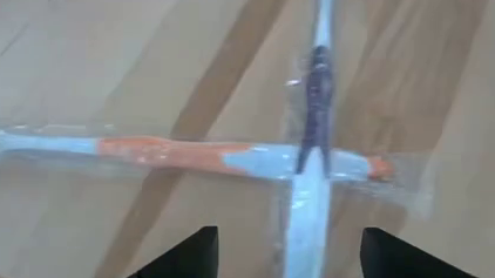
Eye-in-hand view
Input: Is the gripper going to be short of the toothbrush seen at [310, 181] even after moving 3 in in the direction it points? True or false?
Output: False
Input: Gripper aimed at the toothbrush seen at [310, 181], within 0.91 in? True or false?
Output: True
